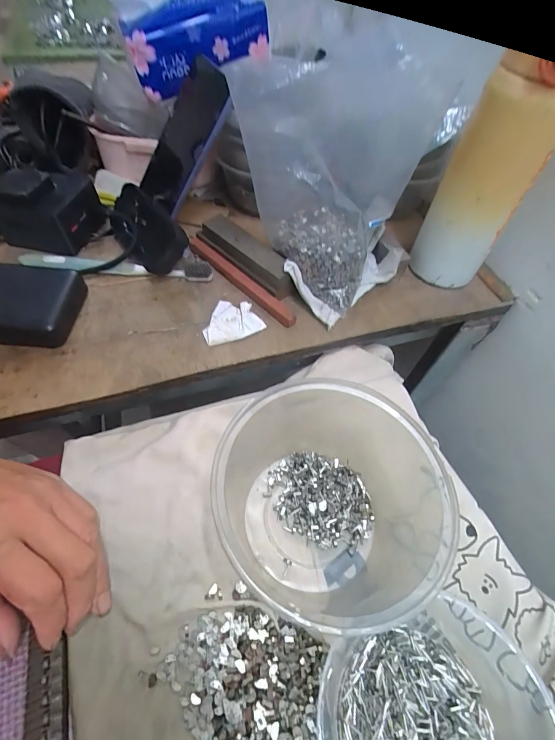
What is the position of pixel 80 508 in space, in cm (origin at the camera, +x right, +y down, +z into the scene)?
(-12.3, 8.6, 22.4)

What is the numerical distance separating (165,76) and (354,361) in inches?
13.73

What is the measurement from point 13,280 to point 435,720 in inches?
16.81

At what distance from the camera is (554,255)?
1.127ft

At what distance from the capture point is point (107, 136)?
386 millimetres

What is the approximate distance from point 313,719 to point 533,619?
162 millimetres

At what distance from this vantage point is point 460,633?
0.781ft

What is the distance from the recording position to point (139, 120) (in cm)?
38.8

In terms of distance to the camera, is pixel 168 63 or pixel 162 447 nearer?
pixel 162 447

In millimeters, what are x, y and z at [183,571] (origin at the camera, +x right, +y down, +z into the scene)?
(-62, 134, 237)

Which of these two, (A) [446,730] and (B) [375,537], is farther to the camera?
(B) [375,537]

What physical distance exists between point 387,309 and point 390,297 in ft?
0.064

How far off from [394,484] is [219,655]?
16.9 centimetres

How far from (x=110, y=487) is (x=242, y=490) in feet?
0.319

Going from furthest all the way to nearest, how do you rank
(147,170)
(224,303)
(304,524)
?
(147,170)
(224,303)
(304,524)

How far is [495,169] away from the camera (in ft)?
0.935

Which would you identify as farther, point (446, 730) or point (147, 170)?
point (147, 170)

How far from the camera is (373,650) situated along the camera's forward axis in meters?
0.214

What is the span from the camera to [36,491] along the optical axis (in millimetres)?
205

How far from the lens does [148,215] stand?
373 millimetres

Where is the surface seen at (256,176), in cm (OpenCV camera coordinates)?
(-2.2, -20.1, 37.1)

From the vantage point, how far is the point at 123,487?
0.264 meters

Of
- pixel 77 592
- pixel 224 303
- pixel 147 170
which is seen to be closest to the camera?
pixel 77 592
